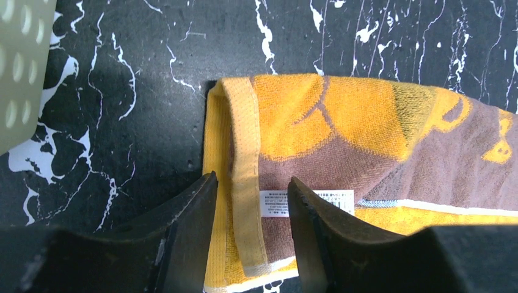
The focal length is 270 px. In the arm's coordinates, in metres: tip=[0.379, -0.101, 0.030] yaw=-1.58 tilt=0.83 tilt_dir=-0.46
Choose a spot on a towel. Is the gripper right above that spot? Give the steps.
Towel: pixel (404, 143)
Spot straight below the gripper: (250, 182)
Offset right in the image ≈ 0.103 m
Offset up in the image ≈ 0.020 m
Image right, in the arm's axes = (cos(yaw), sin(yaw)) = (cos(-1.58), sin(-1.58)) = (-0.009, -1.000)
Image up, in the arm's axes = (-sin(yaw), cos(yaw)) = (1.000, -0.009)
Move = offset right * image right + offset up * image up = 0.103 * (-0.009, -1.000) + 0.020 * (1.000, -0.009) = (0.019, -0.103) m
Target = tip + move = (0.379, -0.101) + (0.019, -0.103) = (0.398, -0.204) m
Distance to move = sqrt(0.019^2 + (-0.103)^2) = 0.105 m
Lined up (within 0.02 m)? 0.105 >= 0.02, so no
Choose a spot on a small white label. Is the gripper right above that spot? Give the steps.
Small white label: pixel (274, 198)
Spot straight below the gripper: (250, 182)
Offset right in the image ≈ 0.014 m
Offset up in the image ≈ -0.010 m
Image right, in the arm's axes = (cos(yaw), sin(yaw)) = (cos(-1.58), sin(-1.58)) = (-0.009, -1.000)
Image up, in the arm's axes = (-sin(yaw), cos(yaw)) = (1.000, -0.009)
Move = offset right * image right + offset up * image up = 0.014 * (-0.009, -1.000) + (-0.010) * (1.000, -0.009) = (-0.010, -0.014) m
Target = tip + move = (0.379, -0.101) + (-0.010, -0.014) = (0.369, -0.115) m
Distance to move = sqrt((-0.010)^2 + (-0.014)^2) = 0.017 m
Lined up (within 0.02 m)? 0.017 < 0.02, so yes
